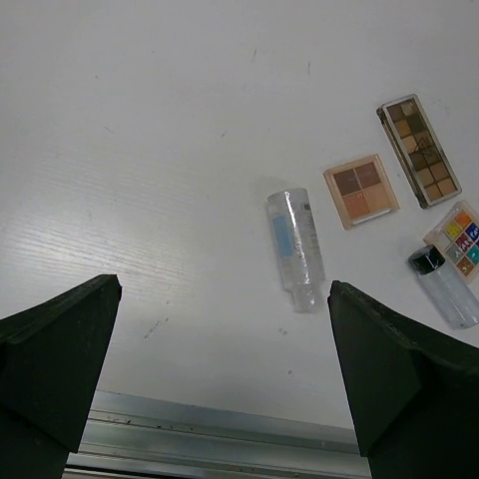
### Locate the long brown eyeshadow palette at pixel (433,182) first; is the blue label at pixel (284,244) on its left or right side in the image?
left

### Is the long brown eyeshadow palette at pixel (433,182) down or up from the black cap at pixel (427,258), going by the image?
up

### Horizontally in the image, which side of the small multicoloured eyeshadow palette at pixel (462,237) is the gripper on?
left

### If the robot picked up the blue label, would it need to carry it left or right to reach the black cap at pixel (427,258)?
right

